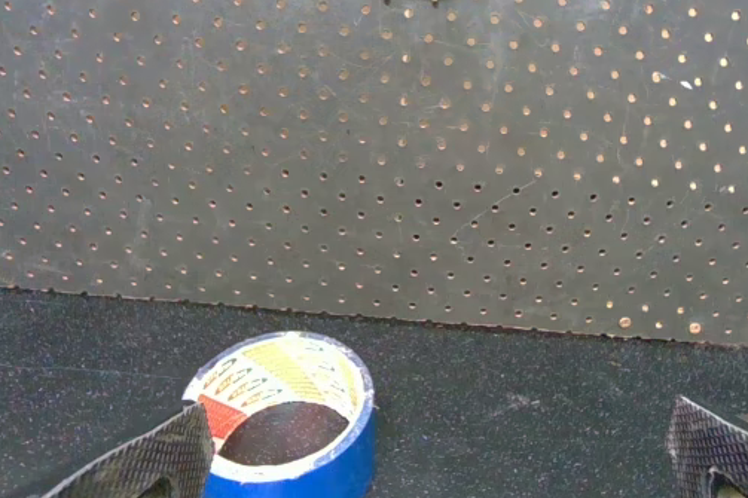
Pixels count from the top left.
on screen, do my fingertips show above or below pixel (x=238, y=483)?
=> The fingertips appear above pixel (x=238, y=483) in the camera image.
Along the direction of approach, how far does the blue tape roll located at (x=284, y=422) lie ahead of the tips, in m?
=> Something like 0.124 metres.
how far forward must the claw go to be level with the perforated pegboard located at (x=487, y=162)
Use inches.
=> About 9.2 inches along the axis.
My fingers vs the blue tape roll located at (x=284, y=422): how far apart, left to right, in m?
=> Roughly 0.091 metres to the left for the blue tape roll located at (x=284, y=422).
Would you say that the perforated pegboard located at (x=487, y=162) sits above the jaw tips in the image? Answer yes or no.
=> Yes.
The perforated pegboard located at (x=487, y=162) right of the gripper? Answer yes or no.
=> Yes.
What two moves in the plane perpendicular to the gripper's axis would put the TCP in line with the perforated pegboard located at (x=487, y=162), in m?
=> The alignment correction needed for the perforated pegboard located at (x=487, y=162) in the tool frame is 0.026 metres to the right and 0.021 metres down.
